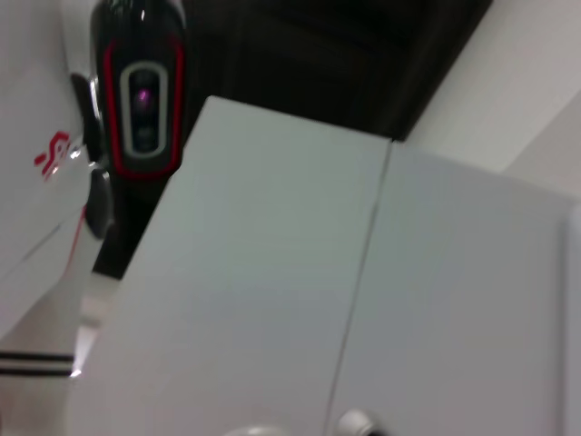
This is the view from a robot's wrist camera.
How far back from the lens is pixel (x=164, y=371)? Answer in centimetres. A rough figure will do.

83 cm

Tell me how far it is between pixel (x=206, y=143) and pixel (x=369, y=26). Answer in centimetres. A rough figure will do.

196 cm

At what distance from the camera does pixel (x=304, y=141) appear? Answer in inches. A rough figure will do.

42 in

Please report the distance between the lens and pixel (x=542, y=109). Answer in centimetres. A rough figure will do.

147 cm

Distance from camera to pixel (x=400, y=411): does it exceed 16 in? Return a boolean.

True

